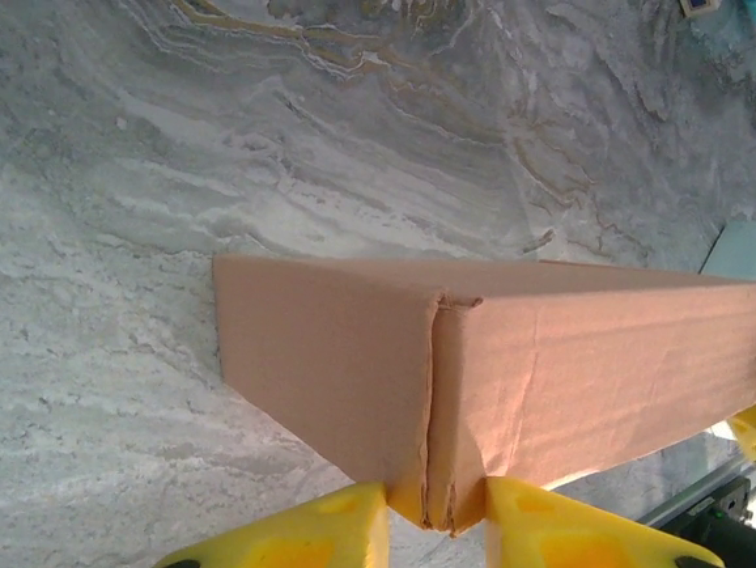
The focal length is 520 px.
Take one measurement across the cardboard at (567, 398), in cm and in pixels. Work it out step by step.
Real span ≈ 16.7 cm
Edges: (239, 391), (755, 403)
Span in pixels = √((755 − 239)² + (403 − 391)²) = 516 px
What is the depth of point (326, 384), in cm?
11.0
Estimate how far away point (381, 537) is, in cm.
8.1
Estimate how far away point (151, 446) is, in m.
0.150
